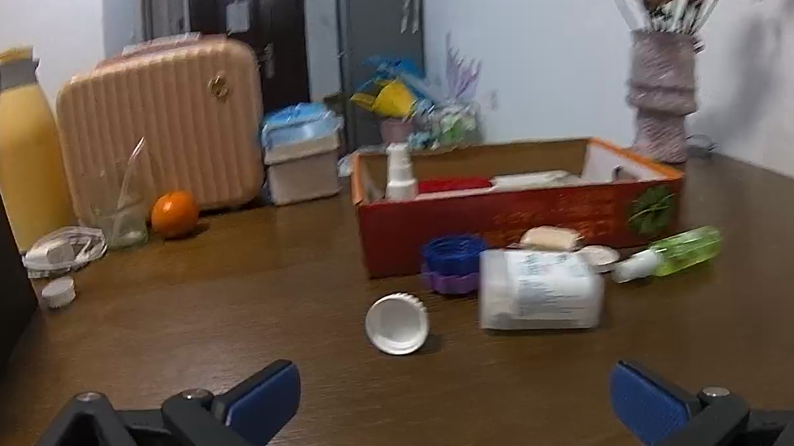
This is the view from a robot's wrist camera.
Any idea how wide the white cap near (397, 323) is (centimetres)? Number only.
4
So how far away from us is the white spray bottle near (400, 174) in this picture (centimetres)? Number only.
50
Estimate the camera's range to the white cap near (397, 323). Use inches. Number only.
13
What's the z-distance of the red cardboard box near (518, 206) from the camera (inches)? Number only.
17
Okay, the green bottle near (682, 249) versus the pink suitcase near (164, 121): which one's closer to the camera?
green bottle
